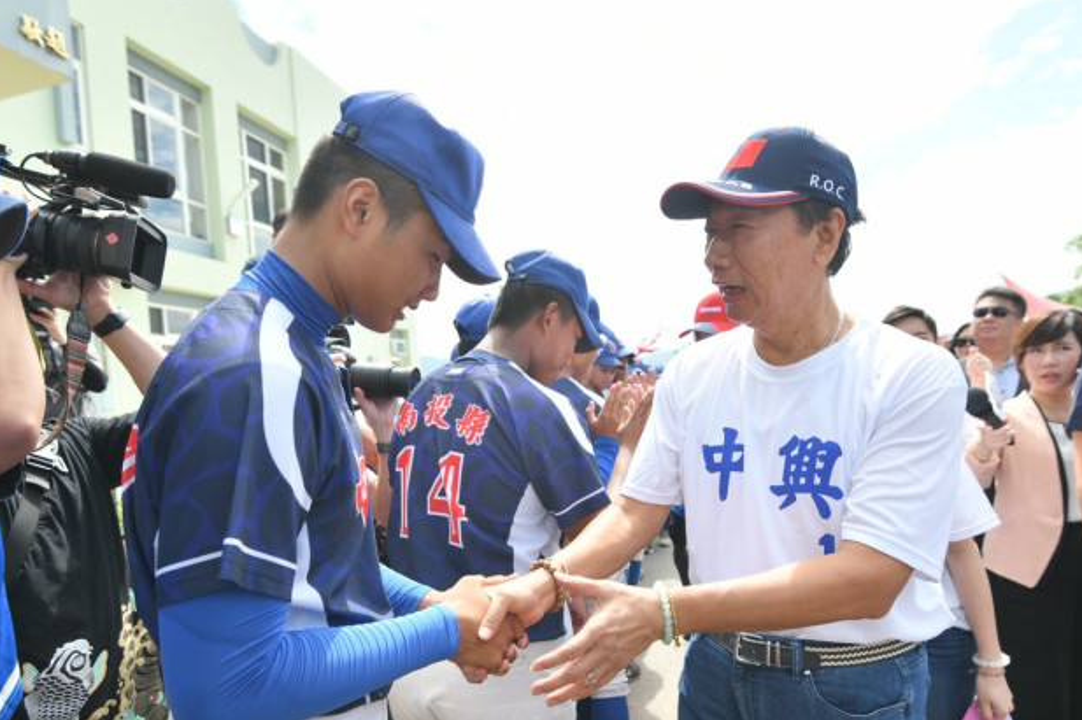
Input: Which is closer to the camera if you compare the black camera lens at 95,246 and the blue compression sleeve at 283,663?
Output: The blue compression sleeve
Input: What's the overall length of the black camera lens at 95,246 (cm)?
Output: 17 cm
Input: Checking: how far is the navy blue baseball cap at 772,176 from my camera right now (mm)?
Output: 1082 mm
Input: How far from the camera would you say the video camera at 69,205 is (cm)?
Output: 101 cm
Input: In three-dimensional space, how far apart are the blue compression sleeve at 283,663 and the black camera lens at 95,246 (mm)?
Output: 563 mm
